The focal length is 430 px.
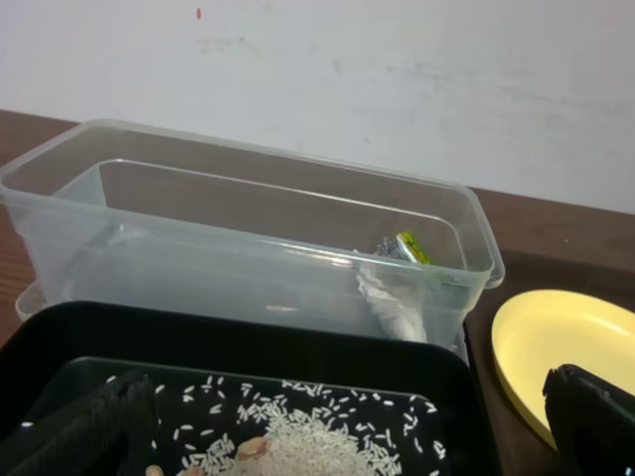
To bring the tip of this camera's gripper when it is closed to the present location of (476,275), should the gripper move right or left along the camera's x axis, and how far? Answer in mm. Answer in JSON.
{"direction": "right", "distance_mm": 88}

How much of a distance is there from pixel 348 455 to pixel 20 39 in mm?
624

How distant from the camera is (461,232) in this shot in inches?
13.14

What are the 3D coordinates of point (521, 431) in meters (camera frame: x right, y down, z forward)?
(0.136, 0.129, 0.275)

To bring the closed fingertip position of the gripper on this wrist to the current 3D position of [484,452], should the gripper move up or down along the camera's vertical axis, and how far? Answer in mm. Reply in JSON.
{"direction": "down", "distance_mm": 83}

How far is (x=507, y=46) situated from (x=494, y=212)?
204mm

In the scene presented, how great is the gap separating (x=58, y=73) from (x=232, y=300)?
1.555 ft

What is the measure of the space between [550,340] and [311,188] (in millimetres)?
241

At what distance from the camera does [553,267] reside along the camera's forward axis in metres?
0.445

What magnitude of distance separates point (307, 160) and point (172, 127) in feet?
1.046

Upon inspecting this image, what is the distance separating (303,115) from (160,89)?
0.189 m

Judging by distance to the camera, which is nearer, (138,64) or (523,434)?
(523,434)

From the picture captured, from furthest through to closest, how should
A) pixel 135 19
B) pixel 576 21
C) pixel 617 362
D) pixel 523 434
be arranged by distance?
pixel 135 19, pixel 576 21, pixel 617 362, pixel 523 434

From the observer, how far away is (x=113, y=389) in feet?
0.268

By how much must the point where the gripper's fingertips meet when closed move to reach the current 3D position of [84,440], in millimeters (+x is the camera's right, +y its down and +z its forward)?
(-44, -1, -23)

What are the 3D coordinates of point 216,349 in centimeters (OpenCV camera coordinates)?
(-6.4, 7.2, 28.1)

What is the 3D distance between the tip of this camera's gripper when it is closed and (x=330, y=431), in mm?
185

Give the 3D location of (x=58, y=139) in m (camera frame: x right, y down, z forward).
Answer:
(-0.183, -0.070, 0.317)

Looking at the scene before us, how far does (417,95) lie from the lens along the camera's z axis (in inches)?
21.53

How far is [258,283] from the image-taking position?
27.9 centimetres

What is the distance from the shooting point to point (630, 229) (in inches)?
22.05

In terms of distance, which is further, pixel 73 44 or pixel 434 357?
pixel 73 44

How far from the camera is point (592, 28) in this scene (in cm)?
48.6

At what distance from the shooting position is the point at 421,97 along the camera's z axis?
1.795 feet

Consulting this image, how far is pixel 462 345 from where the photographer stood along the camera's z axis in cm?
32.0

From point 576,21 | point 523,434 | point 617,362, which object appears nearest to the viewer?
point 523,434

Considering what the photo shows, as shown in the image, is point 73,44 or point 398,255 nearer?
point 398,255
